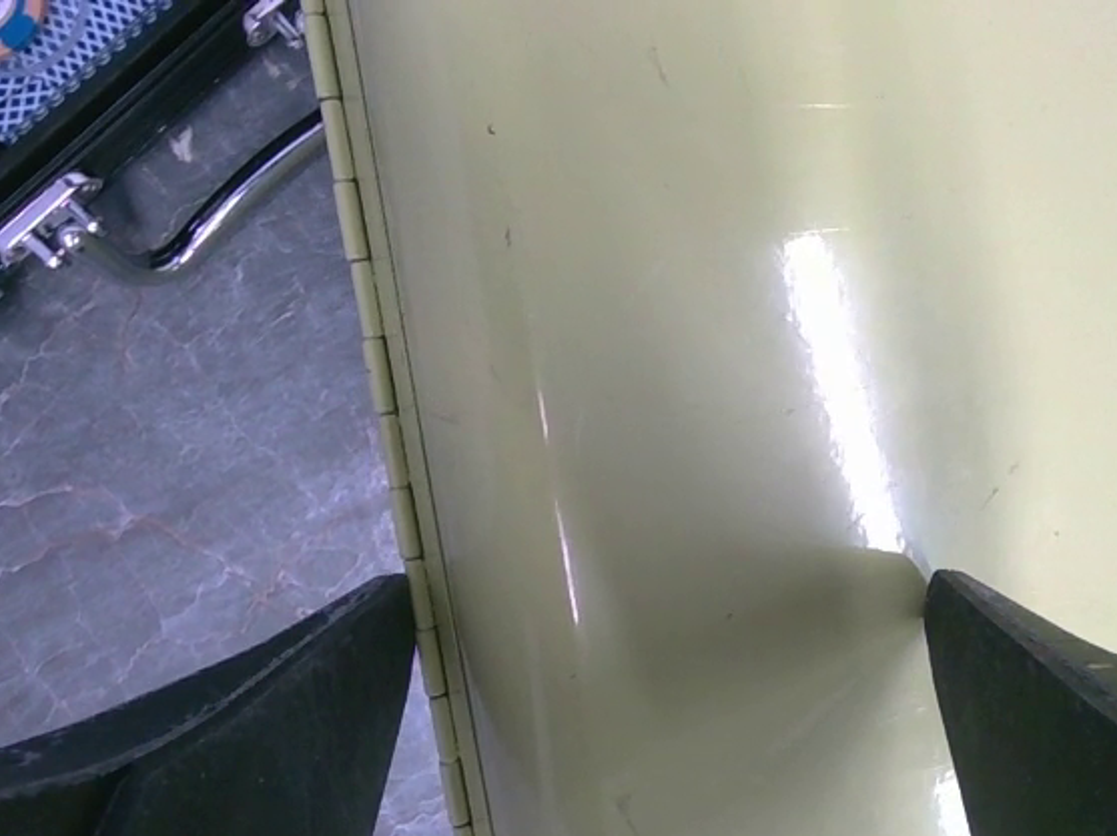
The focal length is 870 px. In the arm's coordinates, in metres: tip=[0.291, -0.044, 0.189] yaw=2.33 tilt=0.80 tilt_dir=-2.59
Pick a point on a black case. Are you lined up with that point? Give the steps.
Black case: pixel (189, 49)
Where the gripper would land if it went straight down: (672, 592)
Error right in the picture ≈ -0.113 m
Error up in the picture ≈ 0.135 m
Picture right, in the arm's axes = (cos(yaw), sin(yaw)) = (cos(2.33), sin(2.33)) = (-0.688, 0.725)
Picture up, in the arm's axes = (-sin(yaw), cos(yaw)) = (-0.725, -0.688)
Move = error right · picture right + error up · picture up = -0.113 · (-0.688, 0.725) + 0.135 · (-0.725, -0.688) = (-0.020, -0.175) m
New position = tip + move = (0.291, -0.044) + (-0.020, -0.175) = (0.271, -0.219) m
Distance to move = √((-0.020)² + (-0.175)²) = 0.176 m
Lined up (within 0.02 m)? 0.176 ≥ 0.02, so no
